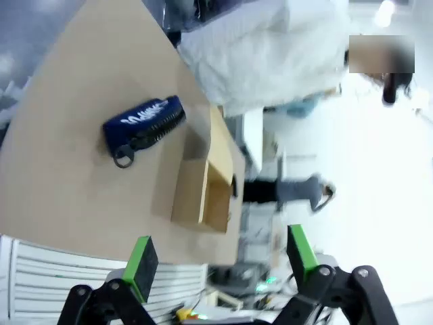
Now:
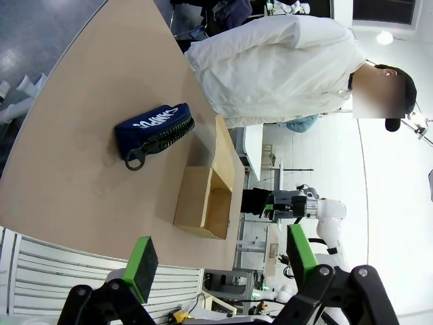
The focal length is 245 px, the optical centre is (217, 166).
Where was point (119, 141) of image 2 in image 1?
[108, 138]
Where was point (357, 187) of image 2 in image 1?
[360, 173]
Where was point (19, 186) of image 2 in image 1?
[8, 191]
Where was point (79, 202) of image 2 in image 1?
[70, 204]
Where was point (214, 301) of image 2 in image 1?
[218, 296]
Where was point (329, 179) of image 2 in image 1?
[331, 166]
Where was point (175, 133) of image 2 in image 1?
[165, 127]
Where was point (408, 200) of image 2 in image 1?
[411, 185]
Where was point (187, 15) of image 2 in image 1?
[179, 6]
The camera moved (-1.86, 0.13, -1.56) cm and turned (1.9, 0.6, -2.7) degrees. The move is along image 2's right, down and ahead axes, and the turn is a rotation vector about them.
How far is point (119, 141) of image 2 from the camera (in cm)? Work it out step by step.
In image 1: (108, 138)
Lens distortion: too large to triangulate
Depth by eye ≈ 44.4 cm
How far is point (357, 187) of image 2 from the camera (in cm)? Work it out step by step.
In image 1: (360, 173)
Lens distortion: too large to triangulate
Depth by eye ≈ 406.4 cm
